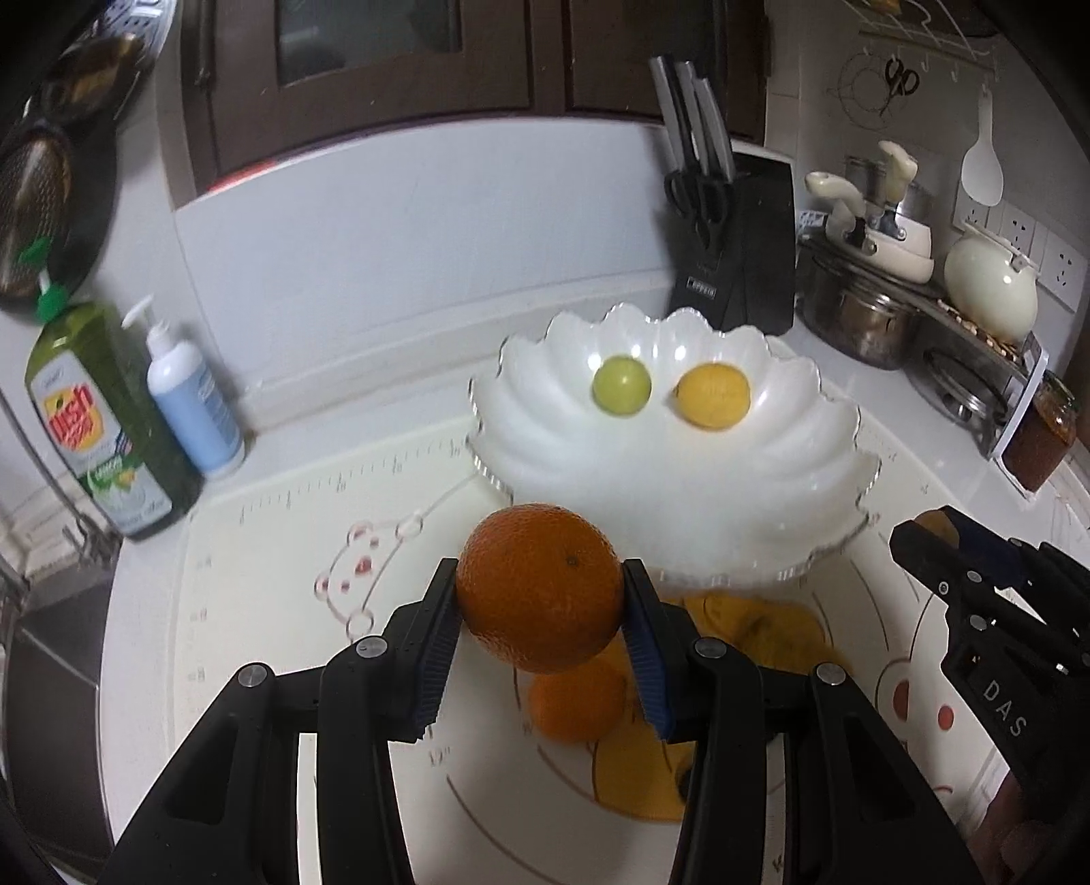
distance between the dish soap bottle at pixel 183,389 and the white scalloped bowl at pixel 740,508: 45.2 centimeters
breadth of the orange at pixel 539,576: 4.2 centimeters
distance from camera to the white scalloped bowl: 27.3 centimeters
